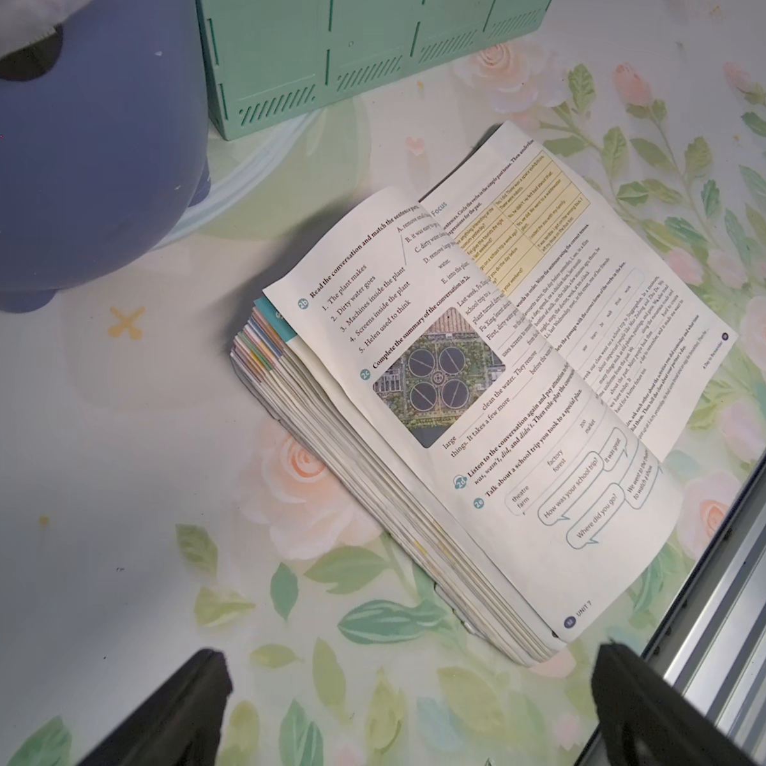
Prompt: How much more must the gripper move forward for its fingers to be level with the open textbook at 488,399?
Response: It's 0.154 m.

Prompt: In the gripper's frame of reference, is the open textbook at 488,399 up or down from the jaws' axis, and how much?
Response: The TCP, moving up or down in the gripper frame to center on the open textbook at 488,399, needs to go 0.025 m down.

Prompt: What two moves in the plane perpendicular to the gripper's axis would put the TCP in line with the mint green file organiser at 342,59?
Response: 0.049 m to the left and 0.147 m up, roughly.

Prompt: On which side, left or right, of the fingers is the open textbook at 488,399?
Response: It's right for the open textbook at 488,399.

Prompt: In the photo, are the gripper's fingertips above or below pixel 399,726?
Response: The gripper's fingertips appear above pixel 399,726 in the photo.

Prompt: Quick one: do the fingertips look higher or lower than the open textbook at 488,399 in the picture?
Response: In the picture, the fingertips appear lower than the open textbook at 488,399.

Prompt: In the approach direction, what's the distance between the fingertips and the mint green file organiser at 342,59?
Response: That'd be 0.289 m.

